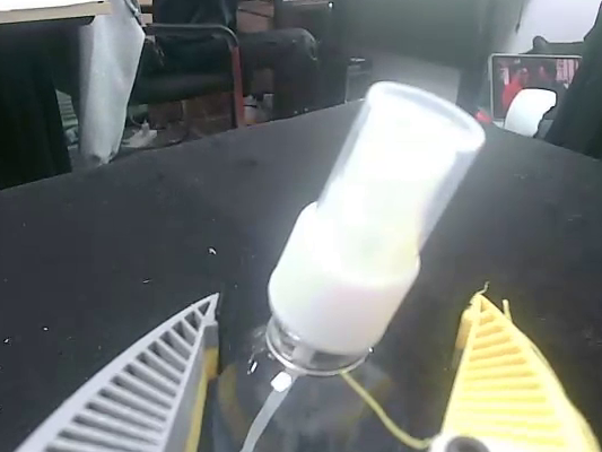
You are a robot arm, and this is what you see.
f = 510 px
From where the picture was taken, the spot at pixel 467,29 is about 196.0 cm away.
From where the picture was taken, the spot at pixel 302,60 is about 172.7 cm away.
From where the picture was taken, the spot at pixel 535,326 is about 26.4 cm away.
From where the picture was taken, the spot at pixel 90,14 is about 94.0 cm away.
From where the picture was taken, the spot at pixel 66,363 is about 22.7 cm away.
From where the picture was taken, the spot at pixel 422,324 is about 26.0 cm away.
